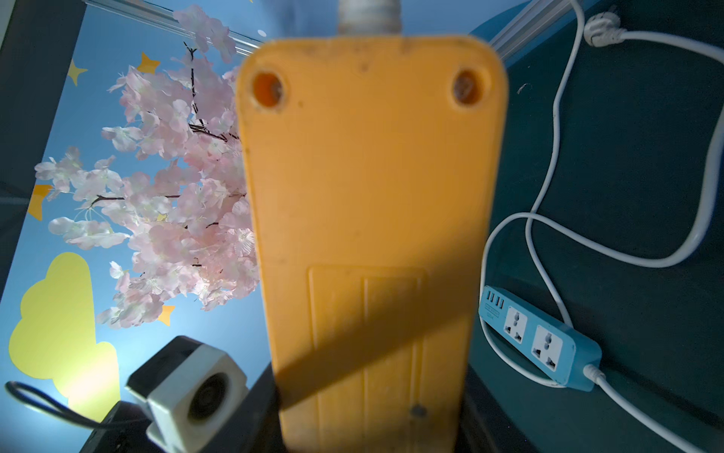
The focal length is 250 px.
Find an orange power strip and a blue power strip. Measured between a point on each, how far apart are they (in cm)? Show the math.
Orange power strip: pixel (368, 188), depth ≈ 5.6 cm
Blue power strip: pixel (540, 341), depth ≈ 29.3 cm
Difference across the image ≈ 25.0 cm
Depth difference = 29.3 - 5.6 = 23.7 cm
Total distance = √(difference across the image² + depth difference²) = √(25.0² + 23.7²) = 34.4 cm
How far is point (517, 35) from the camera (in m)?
0.389
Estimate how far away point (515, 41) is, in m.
0.400
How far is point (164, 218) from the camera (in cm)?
34.0
